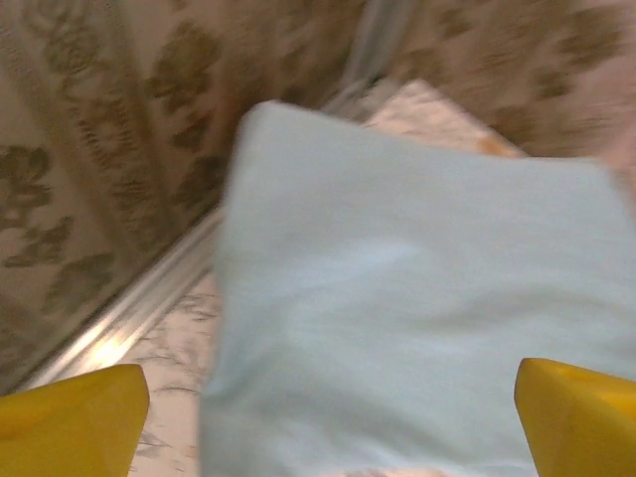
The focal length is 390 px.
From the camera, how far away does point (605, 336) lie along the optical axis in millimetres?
261

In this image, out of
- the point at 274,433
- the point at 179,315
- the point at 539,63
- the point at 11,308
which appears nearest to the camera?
the point at 274,433

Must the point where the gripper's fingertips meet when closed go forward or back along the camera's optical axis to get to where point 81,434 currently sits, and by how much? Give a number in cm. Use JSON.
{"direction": "back", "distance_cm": 2.2}

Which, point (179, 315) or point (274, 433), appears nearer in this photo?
point (274, 433)

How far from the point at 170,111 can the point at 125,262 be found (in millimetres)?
158

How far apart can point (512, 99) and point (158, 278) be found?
476mm

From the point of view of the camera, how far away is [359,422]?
214mm

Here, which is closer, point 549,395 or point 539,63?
point 549,395

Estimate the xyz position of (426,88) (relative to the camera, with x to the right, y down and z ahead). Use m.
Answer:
(0.151, -0.216, 0.553)

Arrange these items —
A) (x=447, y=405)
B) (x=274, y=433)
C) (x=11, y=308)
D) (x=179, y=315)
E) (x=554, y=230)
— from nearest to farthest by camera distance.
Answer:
(x=274, y=433), (x=447, y=405), (x=11, y=308), (x=554, y=230), (x=179, y=315)

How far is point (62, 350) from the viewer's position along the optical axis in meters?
0.346

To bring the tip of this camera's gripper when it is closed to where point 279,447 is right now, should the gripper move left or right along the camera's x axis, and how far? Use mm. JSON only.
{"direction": "left", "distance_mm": 23}

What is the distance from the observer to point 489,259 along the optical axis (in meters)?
0.285

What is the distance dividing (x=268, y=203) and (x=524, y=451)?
212 mm

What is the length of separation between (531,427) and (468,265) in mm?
200

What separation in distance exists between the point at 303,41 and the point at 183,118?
0.537ft

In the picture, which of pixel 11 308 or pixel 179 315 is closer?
pixel 11 308

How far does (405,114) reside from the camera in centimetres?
52.1

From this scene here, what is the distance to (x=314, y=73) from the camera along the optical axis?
46.3 centimetres

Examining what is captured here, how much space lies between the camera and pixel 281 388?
0.214 metres

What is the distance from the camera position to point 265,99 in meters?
0.397

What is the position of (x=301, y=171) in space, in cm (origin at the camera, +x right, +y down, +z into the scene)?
(-1.4, -4.7, 26.9)

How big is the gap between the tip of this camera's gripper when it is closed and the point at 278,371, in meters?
0.133

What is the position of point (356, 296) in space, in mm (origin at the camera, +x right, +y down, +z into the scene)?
(22, 36, 244)

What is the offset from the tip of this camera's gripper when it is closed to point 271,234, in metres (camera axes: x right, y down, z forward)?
(-0.033, -0.038, 0.147)

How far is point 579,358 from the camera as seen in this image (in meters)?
0.249

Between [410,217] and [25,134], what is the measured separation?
23.5 cm
